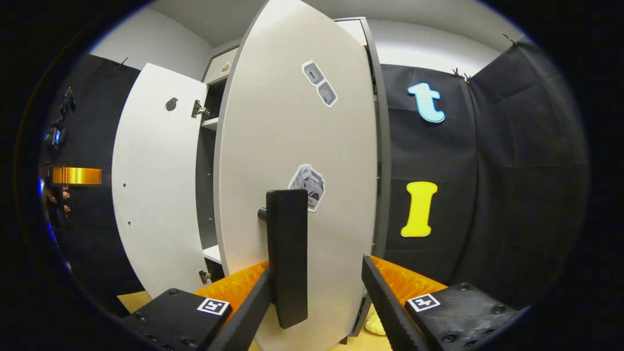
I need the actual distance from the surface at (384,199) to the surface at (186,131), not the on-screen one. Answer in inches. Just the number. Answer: 21.1
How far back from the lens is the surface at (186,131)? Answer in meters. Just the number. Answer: 0.427
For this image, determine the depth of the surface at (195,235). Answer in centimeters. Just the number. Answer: 44.0
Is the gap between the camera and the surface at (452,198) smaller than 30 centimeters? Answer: Nope
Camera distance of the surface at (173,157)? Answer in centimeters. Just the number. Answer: 39.4
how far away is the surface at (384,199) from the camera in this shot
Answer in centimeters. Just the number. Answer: 29.0
